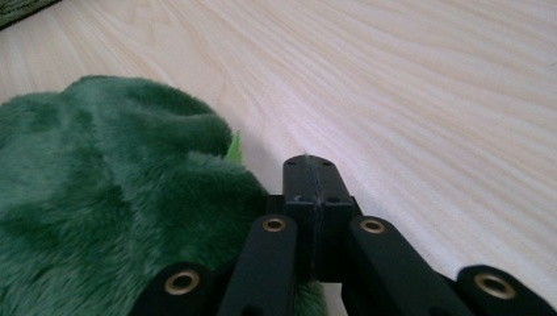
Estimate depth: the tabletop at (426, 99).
6.1 inches
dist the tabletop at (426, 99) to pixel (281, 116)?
3.1 inches
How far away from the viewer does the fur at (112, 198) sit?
3.4 inches
